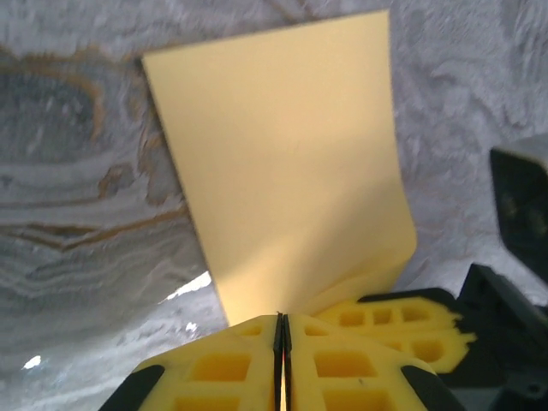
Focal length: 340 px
Operator: Can you tell me the distance from the gripper's fingers to the sheet located at (282,171)? (in cm)
Robot: Approximately 5 centimeters.
